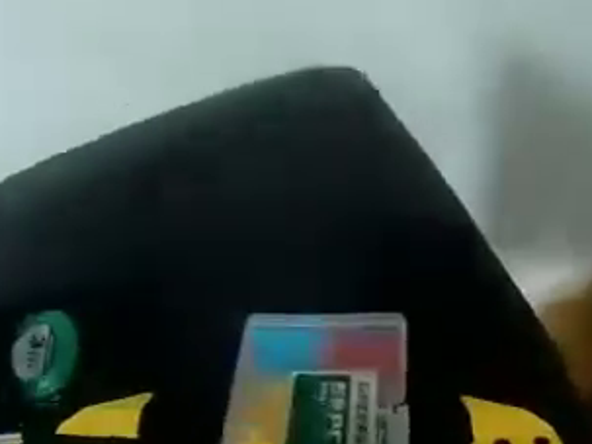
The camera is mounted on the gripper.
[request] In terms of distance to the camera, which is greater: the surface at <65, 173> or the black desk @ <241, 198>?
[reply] It's the surface at <65, 173>.
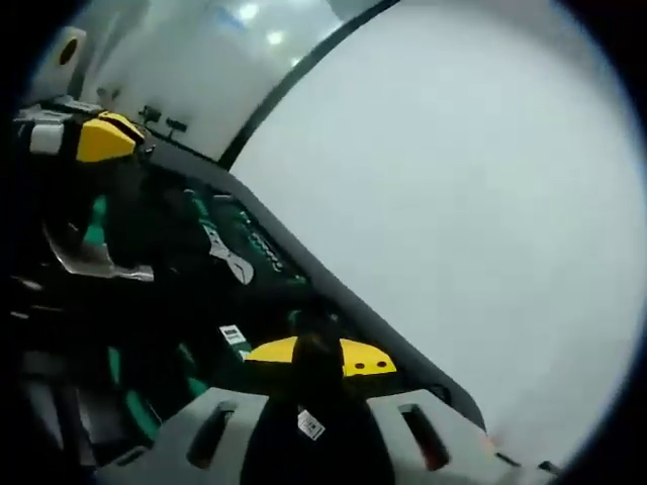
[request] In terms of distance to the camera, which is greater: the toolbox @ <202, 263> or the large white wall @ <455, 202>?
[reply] It's the large white wall.
